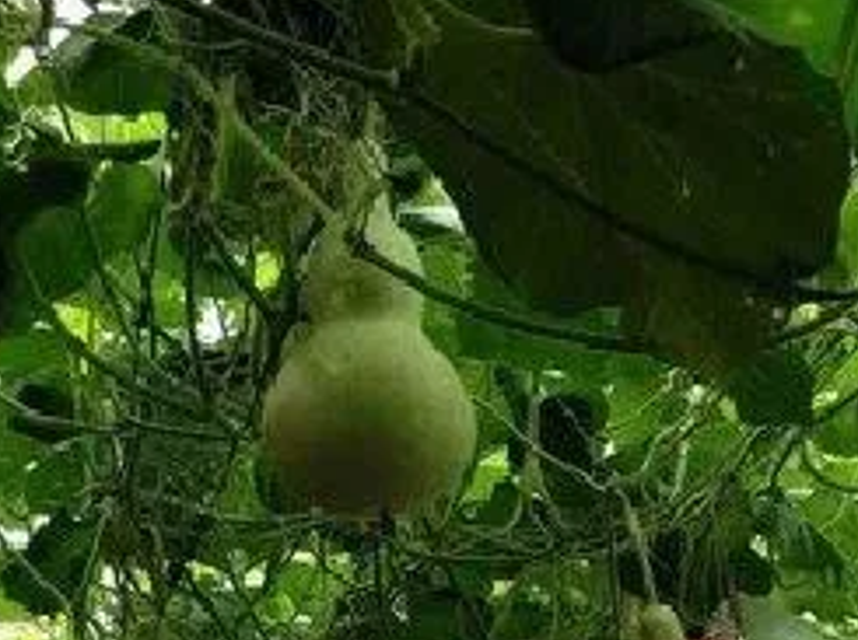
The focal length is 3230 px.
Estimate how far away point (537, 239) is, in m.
2.733
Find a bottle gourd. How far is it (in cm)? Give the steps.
Location: (365, 389)
Edges: (372, 515), (376, 201)
Apparent size = √((376 - 372)² + (515 - 201)²) = 314 px
Real size ≈ 27.0 cm
Depth = focal length · real size / apparent size = 3230 · 27.0 / 314 = 277.7 cm
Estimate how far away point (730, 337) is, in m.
2.794
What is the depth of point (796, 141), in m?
2.577
